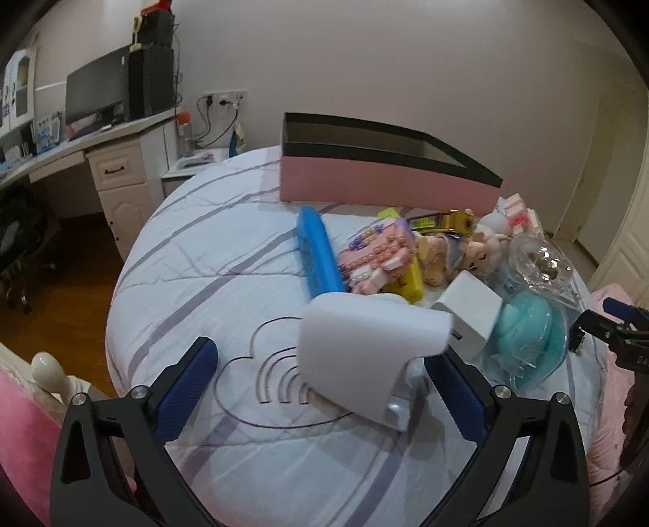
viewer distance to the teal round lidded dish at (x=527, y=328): 93 millimetres
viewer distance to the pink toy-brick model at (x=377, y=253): 140 millimetres
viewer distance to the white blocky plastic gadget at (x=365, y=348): 80 millimetres
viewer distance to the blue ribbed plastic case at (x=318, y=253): 142 millimetres
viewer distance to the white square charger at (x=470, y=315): 117 millimetres
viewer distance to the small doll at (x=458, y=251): 150 millimetres
